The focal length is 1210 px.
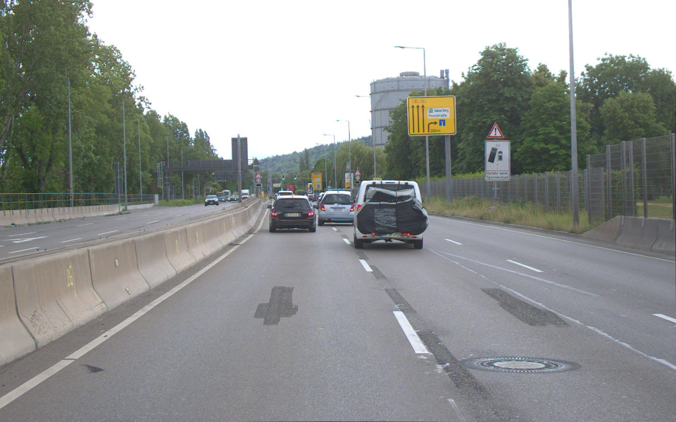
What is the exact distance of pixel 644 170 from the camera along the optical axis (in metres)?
33.5

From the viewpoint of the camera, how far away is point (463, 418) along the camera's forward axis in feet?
27.2

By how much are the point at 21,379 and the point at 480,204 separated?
62.7m

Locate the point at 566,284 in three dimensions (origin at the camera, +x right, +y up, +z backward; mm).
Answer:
(3957, -1322, -20662)

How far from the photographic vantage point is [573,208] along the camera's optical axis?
156 ft

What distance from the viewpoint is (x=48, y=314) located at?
12234mm

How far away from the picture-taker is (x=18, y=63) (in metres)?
70.6

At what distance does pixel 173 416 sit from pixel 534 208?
47041 millimetres

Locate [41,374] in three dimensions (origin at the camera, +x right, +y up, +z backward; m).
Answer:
(-2.48, -1.40, -10.15)

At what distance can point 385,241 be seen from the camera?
31.5m

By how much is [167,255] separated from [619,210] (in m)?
19.0

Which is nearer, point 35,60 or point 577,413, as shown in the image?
point 577,413

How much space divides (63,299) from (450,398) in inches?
218

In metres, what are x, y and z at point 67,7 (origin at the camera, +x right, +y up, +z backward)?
(-17.41, 12.83, -78.28)

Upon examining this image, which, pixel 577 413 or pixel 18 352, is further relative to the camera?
pixel 18 352

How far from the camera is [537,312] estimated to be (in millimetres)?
15938

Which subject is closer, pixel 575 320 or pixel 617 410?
pixel 617 410

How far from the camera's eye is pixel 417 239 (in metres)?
31.2

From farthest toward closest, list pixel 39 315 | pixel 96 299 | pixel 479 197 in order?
pixel 479 197
pixel 96 299
pixel 39 315

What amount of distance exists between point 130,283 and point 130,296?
1.90ft

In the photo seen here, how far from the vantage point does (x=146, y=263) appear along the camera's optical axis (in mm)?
18585

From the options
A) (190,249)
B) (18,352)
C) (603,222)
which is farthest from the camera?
(603,222)

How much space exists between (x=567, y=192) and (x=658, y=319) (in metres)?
34.1
